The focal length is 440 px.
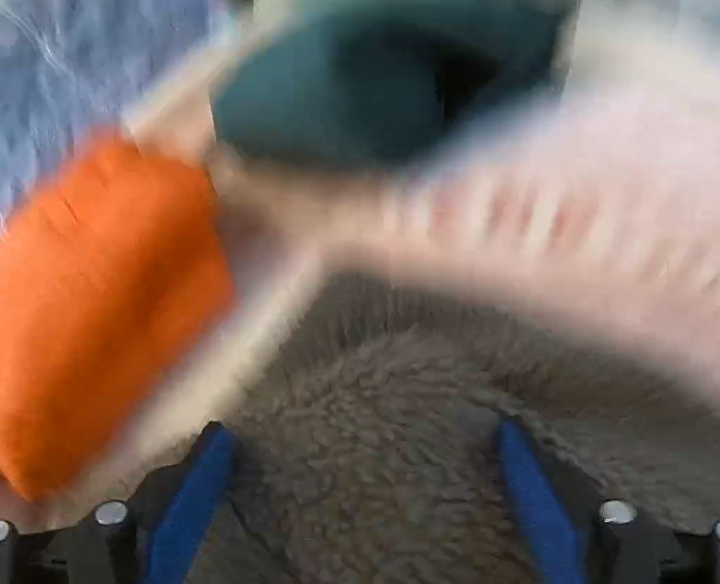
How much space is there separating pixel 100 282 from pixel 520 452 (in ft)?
0.705

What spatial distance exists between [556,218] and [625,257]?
0.144 ft

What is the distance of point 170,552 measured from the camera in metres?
0.073

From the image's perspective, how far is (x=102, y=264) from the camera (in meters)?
0.209

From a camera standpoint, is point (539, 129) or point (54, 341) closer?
point (54, 341)

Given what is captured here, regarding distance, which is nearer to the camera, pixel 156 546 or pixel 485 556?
pixel 156 546

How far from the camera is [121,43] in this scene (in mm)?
710

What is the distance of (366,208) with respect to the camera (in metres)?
0.272

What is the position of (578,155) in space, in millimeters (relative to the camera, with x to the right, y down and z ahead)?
(133, -85, 236)

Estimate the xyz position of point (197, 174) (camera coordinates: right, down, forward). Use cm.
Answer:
(-10.0, -7.3, 25.1)

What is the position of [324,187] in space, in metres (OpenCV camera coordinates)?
(-0.025, -0.075, 0.305)

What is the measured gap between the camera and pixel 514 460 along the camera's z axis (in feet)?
0.345

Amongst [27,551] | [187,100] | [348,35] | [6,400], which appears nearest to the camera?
[27,551]

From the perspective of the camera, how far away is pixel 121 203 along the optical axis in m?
0.222

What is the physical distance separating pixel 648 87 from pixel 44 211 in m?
0.470

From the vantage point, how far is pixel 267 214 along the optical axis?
1.019 feet

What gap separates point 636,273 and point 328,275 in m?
0.167

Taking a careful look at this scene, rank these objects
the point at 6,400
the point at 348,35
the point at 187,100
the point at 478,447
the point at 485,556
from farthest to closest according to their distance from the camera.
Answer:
the point at 187,100 → the point at 348,35 → the point at 6,400 → the point at 478,447 → the point at 485,556

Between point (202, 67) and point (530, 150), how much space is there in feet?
1.441

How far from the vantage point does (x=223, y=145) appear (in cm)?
42.3

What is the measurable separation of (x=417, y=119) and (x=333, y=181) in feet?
0.261

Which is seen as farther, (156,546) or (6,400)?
(6,400)

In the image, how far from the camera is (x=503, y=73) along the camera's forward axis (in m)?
0.269
